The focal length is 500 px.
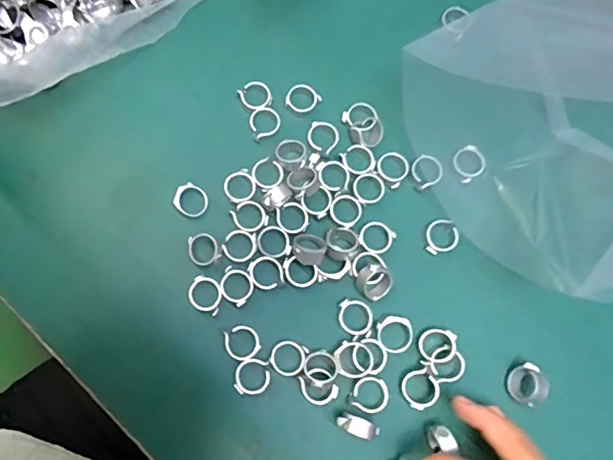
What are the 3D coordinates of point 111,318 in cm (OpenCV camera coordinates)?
(-12.4, 5.7, 30.6)

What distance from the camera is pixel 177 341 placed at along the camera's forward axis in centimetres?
30.4

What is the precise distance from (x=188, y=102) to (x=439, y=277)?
20.5 cm

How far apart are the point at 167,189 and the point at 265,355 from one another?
0.412 ft

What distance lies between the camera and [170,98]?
0.337 metres

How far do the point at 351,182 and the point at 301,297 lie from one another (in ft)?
0.275

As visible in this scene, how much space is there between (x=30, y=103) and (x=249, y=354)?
227mm

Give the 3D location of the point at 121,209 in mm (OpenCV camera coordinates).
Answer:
(-125, -14, 323)

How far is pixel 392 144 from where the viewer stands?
35.5 centimetres

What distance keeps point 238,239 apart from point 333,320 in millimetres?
78

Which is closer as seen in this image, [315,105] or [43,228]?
[43,228]

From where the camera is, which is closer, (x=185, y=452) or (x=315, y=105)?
(x=185, y=452)

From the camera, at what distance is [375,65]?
38.2 centimetres

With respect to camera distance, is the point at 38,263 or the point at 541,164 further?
the point at 541,164

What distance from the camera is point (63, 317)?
0.994 ft

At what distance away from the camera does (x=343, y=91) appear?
1.199 ft

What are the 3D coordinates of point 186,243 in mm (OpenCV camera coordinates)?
(-78, 9, 318)

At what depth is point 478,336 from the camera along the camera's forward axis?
347 millimetres

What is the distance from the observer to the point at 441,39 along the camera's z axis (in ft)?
0.997

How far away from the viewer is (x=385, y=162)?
1.155 feet

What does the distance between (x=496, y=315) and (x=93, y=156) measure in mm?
287
